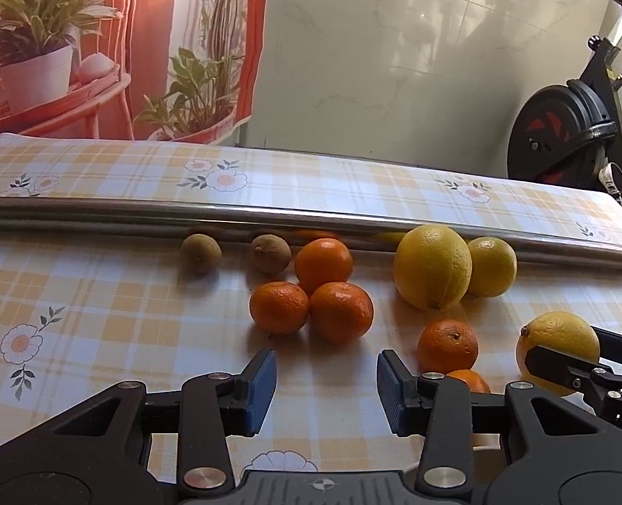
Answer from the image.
(1) Estimate how far from the lens the surface at (192, 26) is. Use a full sentence.
Solution: The camera is separated from the surface at (192, 26) by 77.8 centimetres.
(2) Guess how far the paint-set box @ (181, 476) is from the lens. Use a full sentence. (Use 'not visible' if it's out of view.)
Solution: not visible
(3) Tell me the distance between the camera and the surface at (561, 8). Use a full sentence.
Solution: The picture puts the surface at (561, 8) at a depth of 110.2 centimetres.
